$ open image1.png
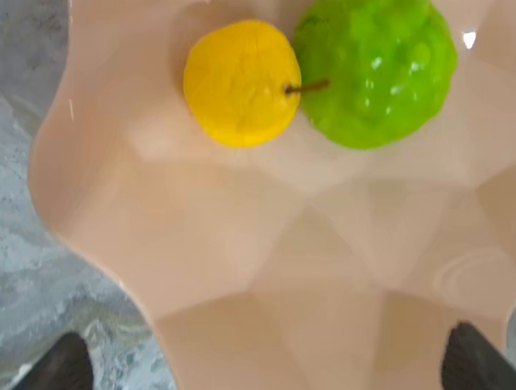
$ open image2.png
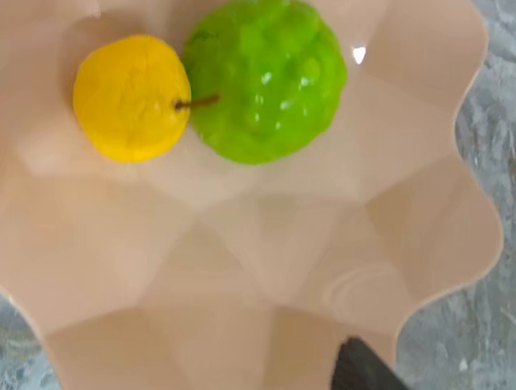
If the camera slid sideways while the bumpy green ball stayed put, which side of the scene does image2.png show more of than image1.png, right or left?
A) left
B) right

B

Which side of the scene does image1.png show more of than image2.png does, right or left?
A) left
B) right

A

